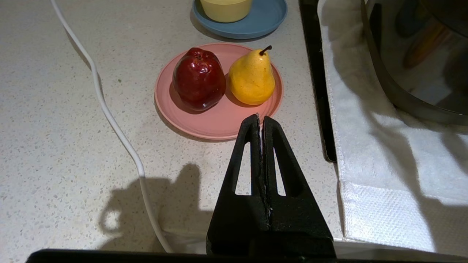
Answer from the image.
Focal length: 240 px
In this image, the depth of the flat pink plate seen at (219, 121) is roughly 33.5 cm.
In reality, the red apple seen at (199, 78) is 7.1 cm wide.
